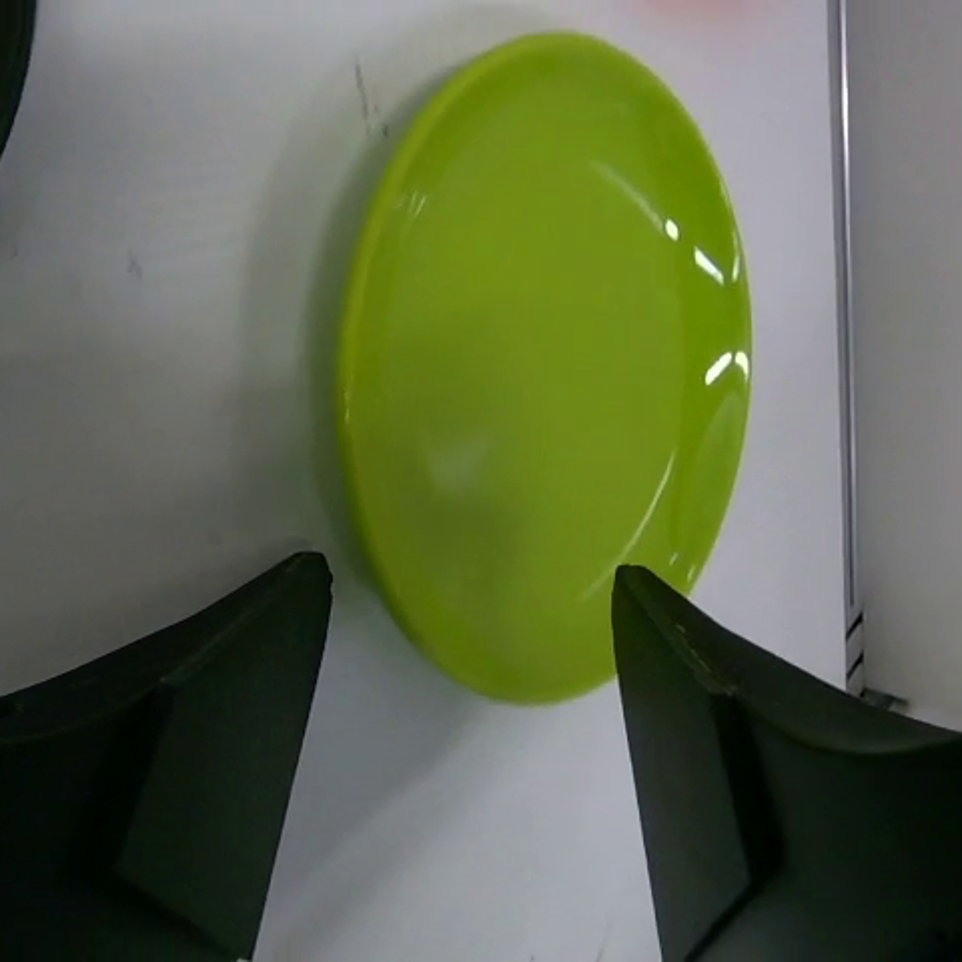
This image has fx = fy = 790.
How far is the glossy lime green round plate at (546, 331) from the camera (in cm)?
17.5
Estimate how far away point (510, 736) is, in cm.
20.3
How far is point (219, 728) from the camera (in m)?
0.095
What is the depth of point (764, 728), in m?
0.068
